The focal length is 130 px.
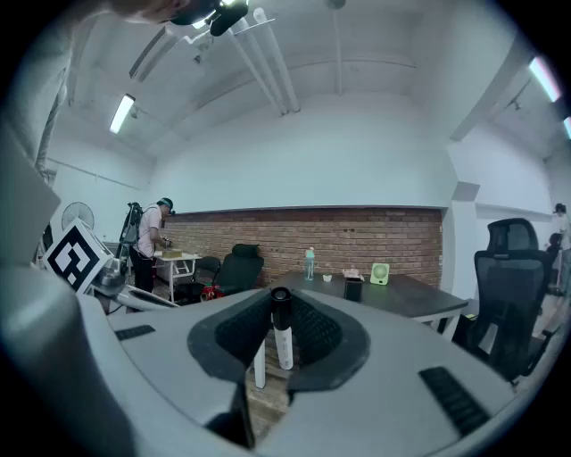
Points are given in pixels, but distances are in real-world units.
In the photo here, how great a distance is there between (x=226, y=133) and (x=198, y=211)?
1374mm

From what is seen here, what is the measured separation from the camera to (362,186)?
1175 mm

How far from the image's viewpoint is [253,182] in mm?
1562

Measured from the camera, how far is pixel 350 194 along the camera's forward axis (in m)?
1.206

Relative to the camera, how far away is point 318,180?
131.8 centimetres

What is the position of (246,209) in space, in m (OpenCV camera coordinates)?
(-0.458, -0.199, 1.560)

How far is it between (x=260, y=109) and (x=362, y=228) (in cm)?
228.4

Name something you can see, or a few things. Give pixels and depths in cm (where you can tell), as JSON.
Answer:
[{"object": "person", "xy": [153, 242]}, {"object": "pen holder", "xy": [354, 288], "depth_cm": 63.1}, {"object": "marker", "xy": [284, 344], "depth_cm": 10.8}]

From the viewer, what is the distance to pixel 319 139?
4.495 ft

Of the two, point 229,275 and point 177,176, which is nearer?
point 229,275

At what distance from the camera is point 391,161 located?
1100 mm

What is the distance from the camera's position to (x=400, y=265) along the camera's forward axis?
108.2 cm

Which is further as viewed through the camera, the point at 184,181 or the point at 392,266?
the point at 184,181

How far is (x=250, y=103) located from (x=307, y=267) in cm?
246.6

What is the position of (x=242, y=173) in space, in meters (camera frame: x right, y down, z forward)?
(-0.557, -0.679, 1.639)

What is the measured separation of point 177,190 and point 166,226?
871 millimetres

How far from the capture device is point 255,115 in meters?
1.745

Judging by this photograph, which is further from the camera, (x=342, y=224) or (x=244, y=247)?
(x=244, y=247)
